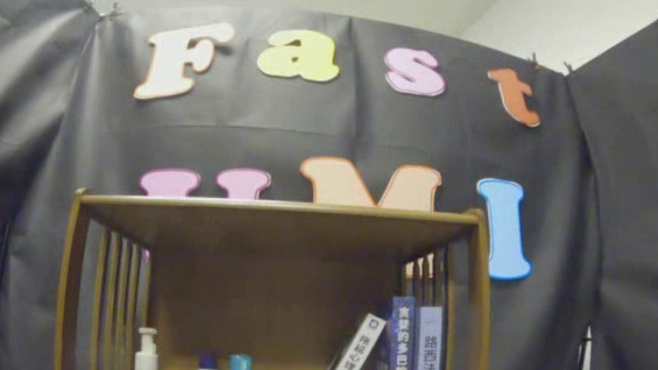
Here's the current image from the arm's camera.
**Distance of the white pump bottle at column 146, row 360 from the lens? Answer in a sentence.**
The z-distance from the camera to the white pump bottle at column 146, row 360 is 54.7 cm.

**Distance of the wooden cabinet at column 273, row 346 from the lens? Answer in a sentence.**
The z-distance from the camera to the wooden cabinet at column 273, row 346 is 68.8 cm.

**Distance of the point at column 559, row 221 from the lens? Answer in a sentence.**
The z-distance from the camera to the point at column 559, row 221 is 102.6 cm.

**Distance of the point at column 231, row 92 from the lens? Answer in a sentence.**
The z-distance from the camera to the point at column 231, row 92 is 100.7 cm.

**Distance of the point at column 427, row 275 from the lens? Answer in a sentence.**
The z-distance from the camera to the point at column 427, row 275 is 64.7 cm.

